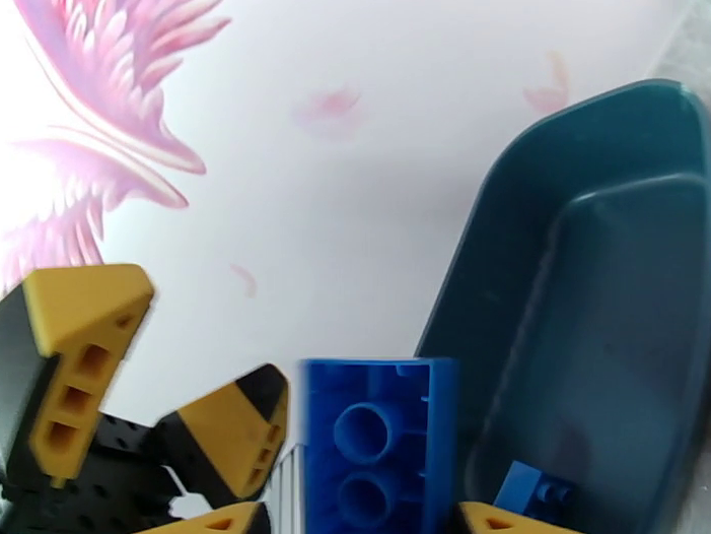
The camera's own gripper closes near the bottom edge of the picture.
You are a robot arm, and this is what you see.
Would moving the gripper 2.5 in in its pointing direction leave it still before the dark teal dish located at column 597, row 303? Answer: yes
Does the extended centerline of the gripper come within 1 in of the blue lego? Answer: yes
Looking at the gripper, is the dark teal dish off to its left or its right? Answer: right
Quick one: depth of the blue lego, in inches? Number only. Answer: 3.5
